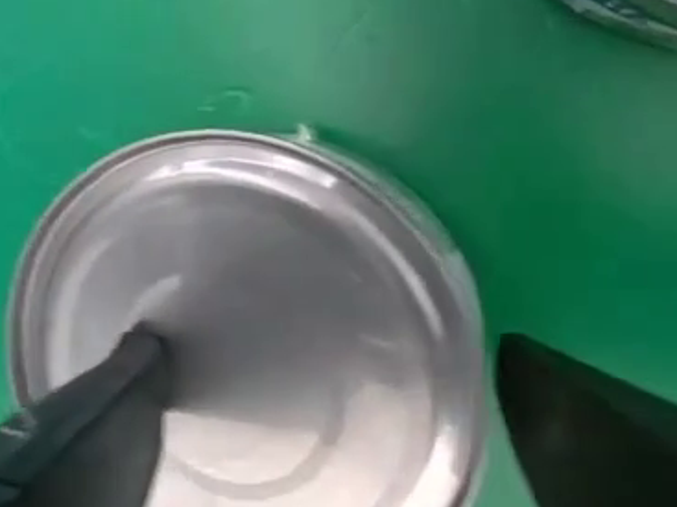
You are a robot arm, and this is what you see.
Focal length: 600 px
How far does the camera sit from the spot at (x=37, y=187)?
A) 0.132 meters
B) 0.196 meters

A

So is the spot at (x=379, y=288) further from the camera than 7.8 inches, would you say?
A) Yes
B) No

B

